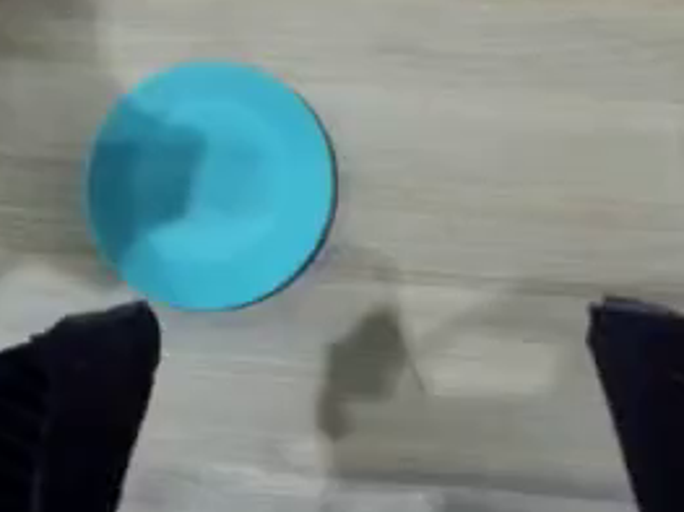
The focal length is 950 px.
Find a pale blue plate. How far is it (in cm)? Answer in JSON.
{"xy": [209, 183], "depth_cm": 43.5}
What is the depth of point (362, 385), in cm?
42.7
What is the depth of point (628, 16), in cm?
43.3
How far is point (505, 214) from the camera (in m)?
0.429
